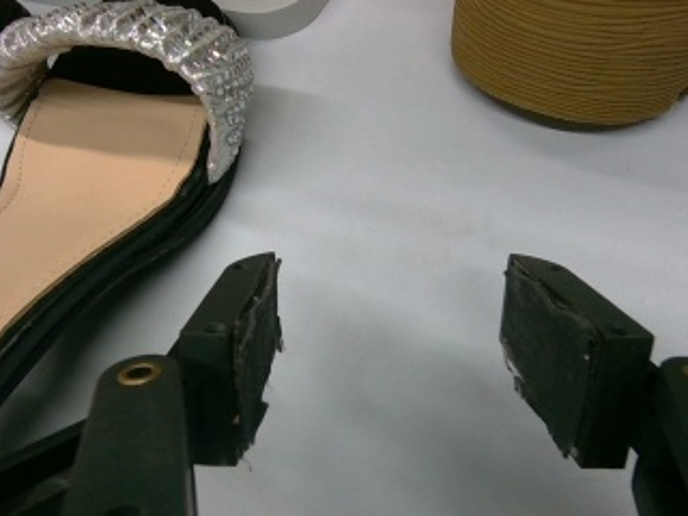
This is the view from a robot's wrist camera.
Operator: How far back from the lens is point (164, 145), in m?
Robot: Around 0.150 metres
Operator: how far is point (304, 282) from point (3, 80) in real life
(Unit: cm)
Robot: Around 12.6 centimetres
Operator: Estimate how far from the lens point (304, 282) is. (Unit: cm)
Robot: Around 13.7 centimetres
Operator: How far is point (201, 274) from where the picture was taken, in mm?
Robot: Around 143 millimetres
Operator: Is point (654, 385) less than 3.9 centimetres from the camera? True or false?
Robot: False
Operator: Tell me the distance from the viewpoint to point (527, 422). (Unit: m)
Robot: Around 0.110 metres
